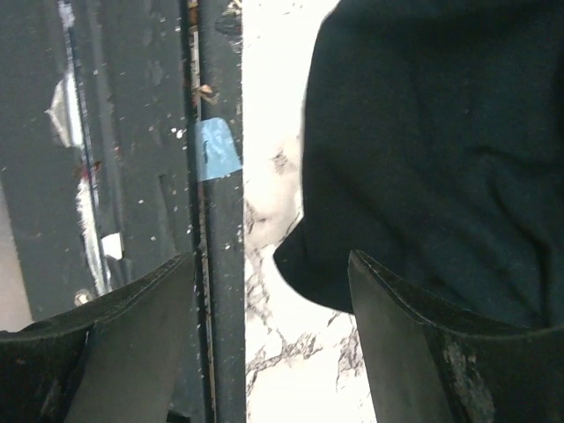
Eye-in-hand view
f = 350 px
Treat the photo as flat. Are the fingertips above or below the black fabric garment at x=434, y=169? below
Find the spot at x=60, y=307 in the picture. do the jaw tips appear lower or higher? higher
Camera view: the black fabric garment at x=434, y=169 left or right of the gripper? right
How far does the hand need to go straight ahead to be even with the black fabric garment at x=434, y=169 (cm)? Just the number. 3.2
